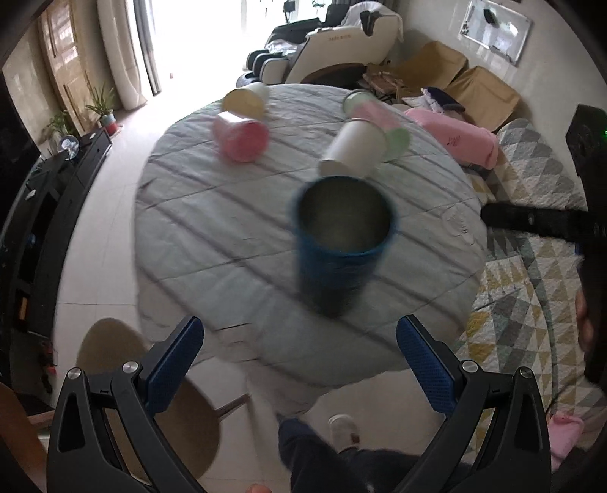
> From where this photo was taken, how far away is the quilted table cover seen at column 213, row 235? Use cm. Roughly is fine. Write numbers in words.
twenty-four centimetres
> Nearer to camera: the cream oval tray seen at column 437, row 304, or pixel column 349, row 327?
not in this picture
